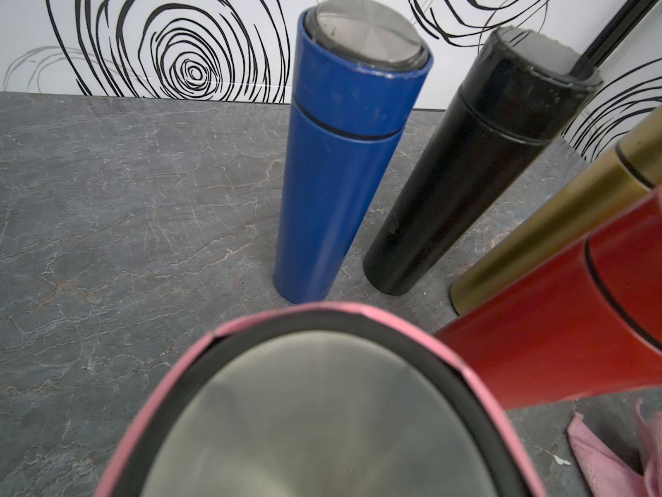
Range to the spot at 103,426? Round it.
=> 0.20 metres.
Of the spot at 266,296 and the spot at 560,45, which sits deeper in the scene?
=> The spot at 266,296.
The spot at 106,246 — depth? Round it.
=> 0.27 metres.
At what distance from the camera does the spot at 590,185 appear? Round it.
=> 0.20 metres.
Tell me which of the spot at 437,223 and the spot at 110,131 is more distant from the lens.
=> The spot at 110,131.
